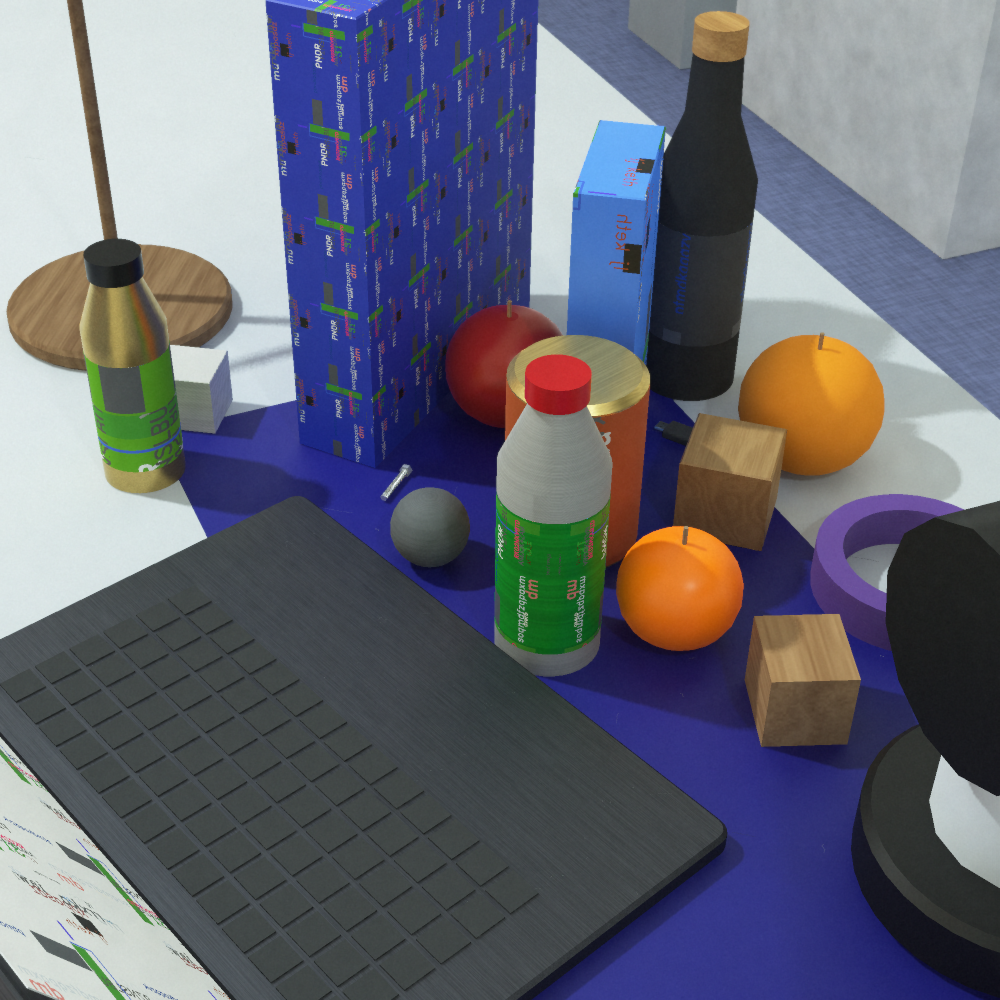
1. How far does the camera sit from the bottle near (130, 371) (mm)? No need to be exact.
864
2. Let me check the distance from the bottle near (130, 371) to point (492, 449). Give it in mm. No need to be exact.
218
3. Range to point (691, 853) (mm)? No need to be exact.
698
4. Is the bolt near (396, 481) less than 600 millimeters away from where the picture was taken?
no
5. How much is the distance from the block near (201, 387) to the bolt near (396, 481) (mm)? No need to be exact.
131
